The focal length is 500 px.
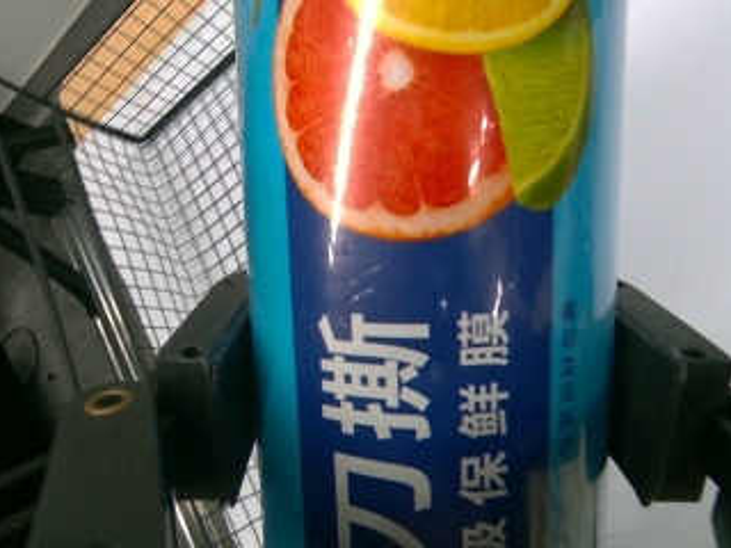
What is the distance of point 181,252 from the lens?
1.134ft

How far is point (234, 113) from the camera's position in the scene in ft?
1.104

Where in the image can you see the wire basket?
(170, 195)

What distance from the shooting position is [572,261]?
64mm

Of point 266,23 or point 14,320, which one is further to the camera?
point 14,320

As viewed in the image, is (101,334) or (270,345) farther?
(101,334)

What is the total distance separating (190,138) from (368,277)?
1.078ft

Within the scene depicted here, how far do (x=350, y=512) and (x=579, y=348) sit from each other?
0.038 meters

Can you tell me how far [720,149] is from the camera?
0.219 meters

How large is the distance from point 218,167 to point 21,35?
1.265m

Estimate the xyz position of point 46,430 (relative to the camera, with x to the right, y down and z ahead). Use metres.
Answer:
(-0.788, 0.387, 1.220)

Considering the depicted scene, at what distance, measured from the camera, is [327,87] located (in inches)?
2.40

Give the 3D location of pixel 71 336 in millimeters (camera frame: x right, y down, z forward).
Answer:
(-721, 155, 1214)

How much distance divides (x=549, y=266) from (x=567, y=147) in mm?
15

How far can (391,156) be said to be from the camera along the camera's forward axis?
6.0cm

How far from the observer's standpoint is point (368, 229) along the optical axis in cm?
6.2

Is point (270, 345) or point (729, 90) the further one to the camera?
point (729, 90)

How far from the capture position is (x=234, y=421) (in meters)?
0.076
